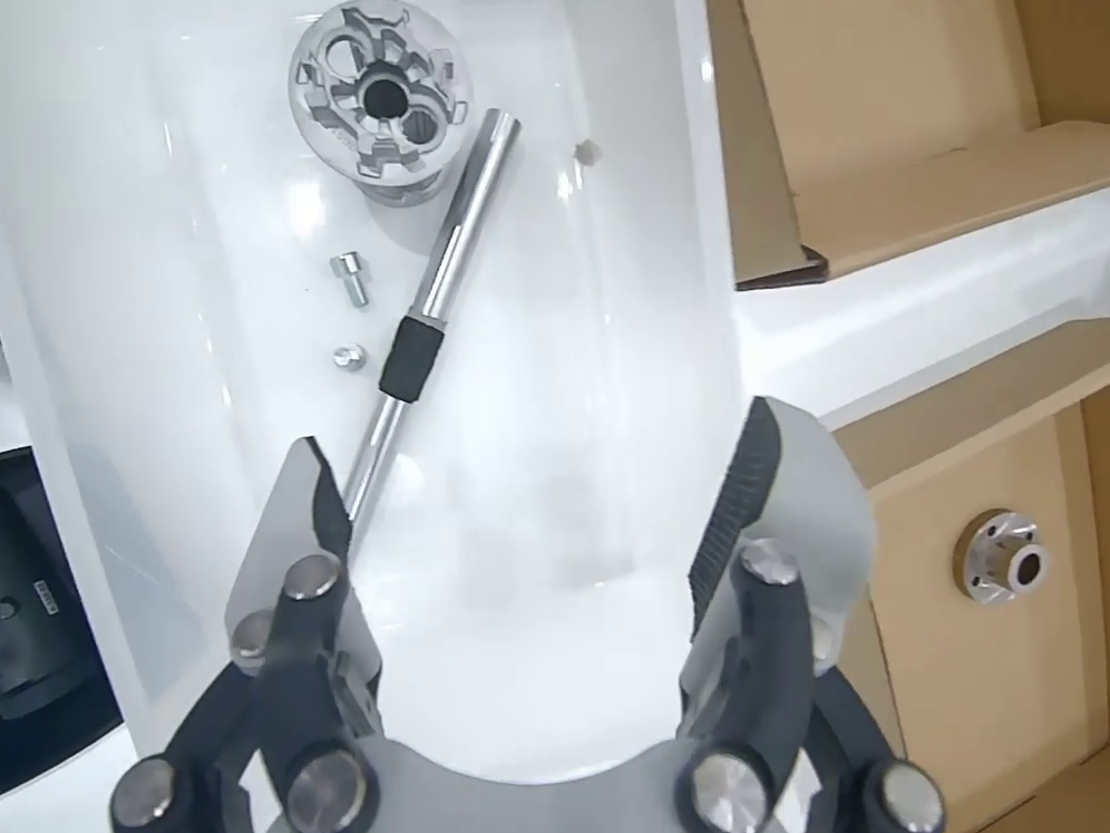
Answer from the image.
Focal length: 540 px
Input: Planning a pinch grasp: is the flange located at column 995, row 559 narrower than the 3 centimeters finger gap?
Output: no
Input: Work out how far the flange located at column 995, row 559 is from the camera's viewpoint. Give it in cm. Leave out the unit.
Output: 29.7
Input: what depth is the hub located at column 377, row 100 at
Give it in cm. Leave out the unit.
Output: 17.8
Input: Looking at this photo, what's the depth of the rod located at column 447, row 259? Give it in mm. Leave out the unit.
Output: 237
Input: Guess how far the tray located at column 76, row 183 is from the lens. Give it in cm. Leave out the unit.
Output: 20.7
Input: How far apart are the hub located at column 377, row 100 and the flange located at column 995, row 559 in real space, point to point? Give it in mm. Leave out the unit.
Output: 387
